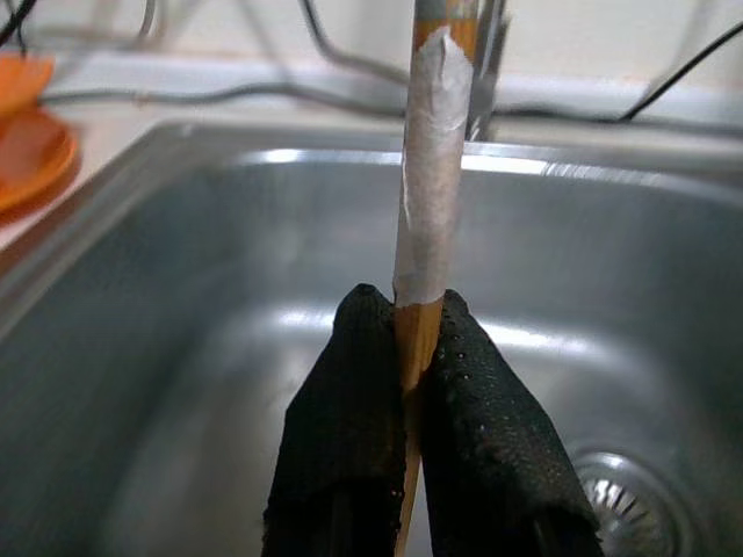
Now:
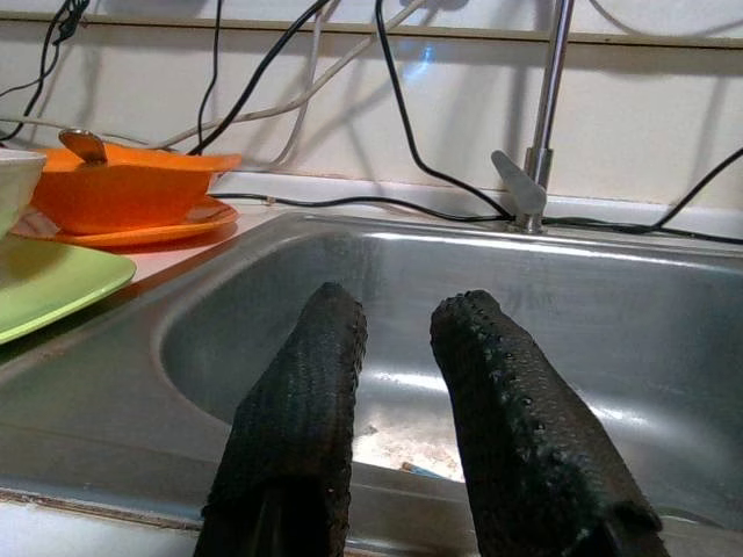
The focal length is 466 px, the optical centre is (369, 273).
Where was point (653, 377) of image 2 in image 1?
[600, 300]
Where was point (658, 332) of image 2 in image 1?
[613, 254]
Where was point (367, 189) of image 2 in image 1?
[268, 73]
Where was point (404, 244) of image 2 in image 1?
[318, 167]
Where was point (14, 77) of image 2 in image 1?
out of view
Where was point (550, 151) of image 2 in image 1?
[505, 23]
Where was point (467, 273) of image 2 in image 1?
[396, 195]
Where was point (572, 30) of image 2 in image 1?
out of view
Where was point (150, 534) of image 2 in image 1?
out of view
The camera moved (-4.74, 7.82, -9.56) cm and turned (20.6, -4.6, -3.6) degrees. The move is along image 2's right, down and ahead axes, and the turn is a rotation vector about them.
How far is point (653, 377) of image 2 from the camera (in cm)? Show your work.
Same point in image 1: (600, 300)
Lens distortion: small
Corrected for the turn = (600, 300) rotated by (-20.6, 4.6, 3.6) degrees = (667, 504)
Shift in y = 504 − 377 = 127 px
Pixels from centre = 504 − 273 = 231 px
Depth = (focal length × move down − pixels from centre × move ahead) ÷ shift = (466 × 7.82 − 231 × (-9.56)) ÷ 127 = (3644.12 − (-2208.36)) ÷ 127 = 5852.48 ÷ 127 = 46.1 cm
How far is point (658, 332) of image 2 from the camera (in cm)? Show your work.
Same point in image 1: (613, 254)
Lens distortion: small
Corrected for the turn = (613, 254) rotated by (-20.6, 4.6, 3.6) degrees = (675, 449)
Shift in y = 449 − 332 = 117 px
Pixels from centre = 449 − 273 = 176 px
Depth = (focal length × move down − pixels from centre × move ahead) ÷ shift = (466 × 7.82 − 176 × (-9.56)) ÷ 117 = (3644.12 − (-1682.56)) ÷ 117 = 5326.68 ÷ 117 = 45.5 cm
